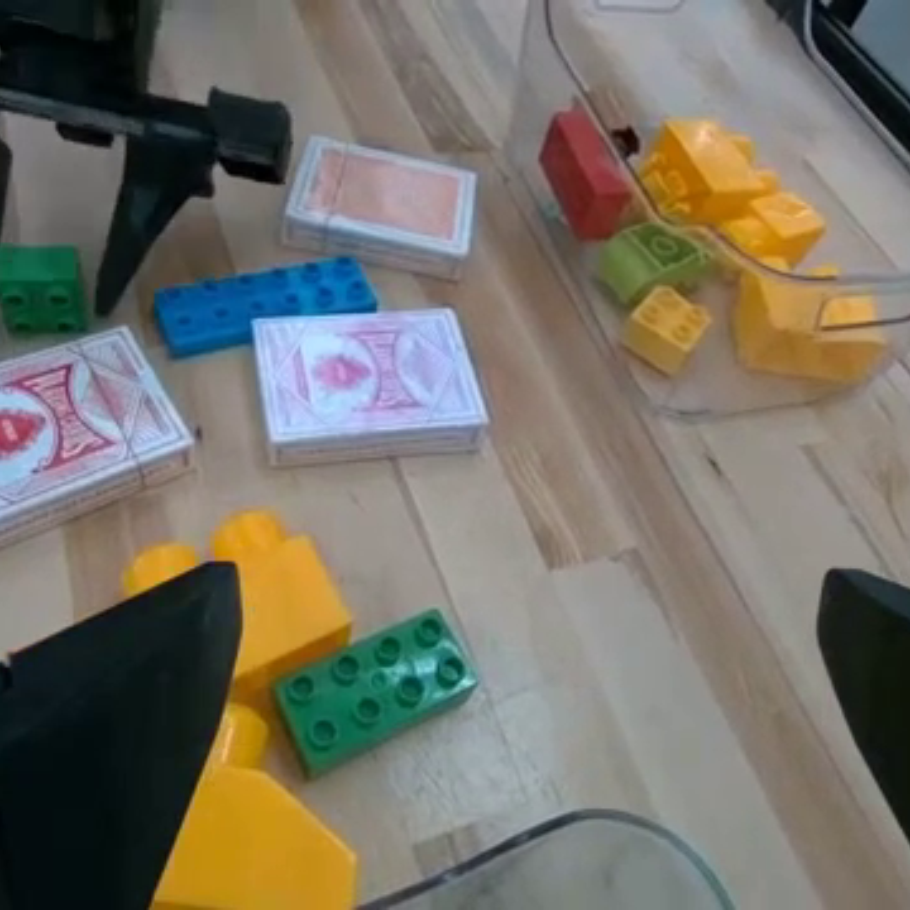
### If you push the blue brick located at (208, 312) sideways from its left side, as seen from the camera, does it move away from the gripper or toward the gripper?
Toward the gripper

### Does nudging the blue brick located at (208, 312) toward the left edge of the picture mean closing in on the green brick located at (398, 678) sideways?
No

